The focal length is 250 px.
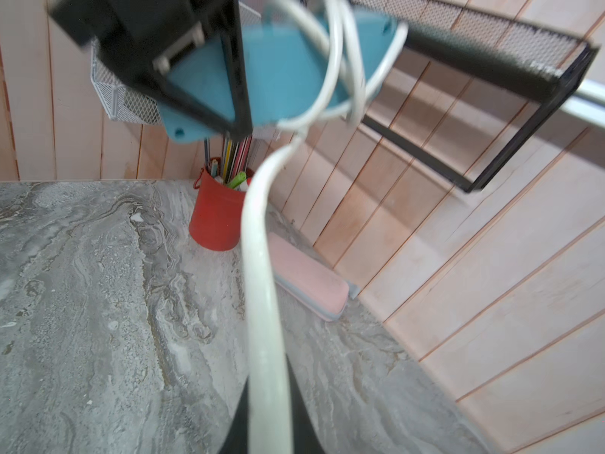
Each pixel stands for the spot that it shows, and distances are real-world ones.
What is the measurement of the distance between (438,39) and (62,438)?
0.502m

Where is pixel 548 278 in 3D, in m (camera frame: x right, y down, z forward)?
(0.319, 0.063, 0.376)

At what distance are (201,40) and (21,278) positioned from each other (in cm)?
31.8

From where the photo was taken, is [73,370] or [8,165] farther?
[8,165]

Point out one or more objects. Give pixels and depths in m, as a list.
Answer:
- red pencil cup [216,223]: 0.382 m

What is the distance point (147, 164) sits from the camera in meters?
0.502

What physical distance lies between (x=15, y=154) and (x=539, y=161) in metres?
0.757

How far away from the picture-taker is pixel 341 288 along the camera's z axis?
41.9cm

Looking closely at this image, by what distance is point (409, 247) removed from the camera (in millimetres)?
474

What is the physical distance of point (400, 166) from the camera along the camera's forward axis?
469 millimetres

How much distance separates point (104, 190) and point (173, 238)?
146mm

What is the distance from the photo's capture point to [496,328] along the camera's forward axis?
41.4 centimetres

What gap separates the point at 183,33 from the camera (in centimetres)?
9.8

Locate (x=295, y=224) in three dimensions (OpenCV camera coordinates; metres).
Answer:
(-0.021, -0.005, 0.618)

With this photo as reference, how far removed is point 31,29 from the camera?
288mm

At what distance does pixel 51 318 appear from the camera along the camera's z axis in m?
0.232

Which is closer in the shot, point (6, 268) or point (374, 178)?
point (6, 268)

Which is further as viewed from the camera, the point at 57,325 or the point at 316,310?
the point at 316,310
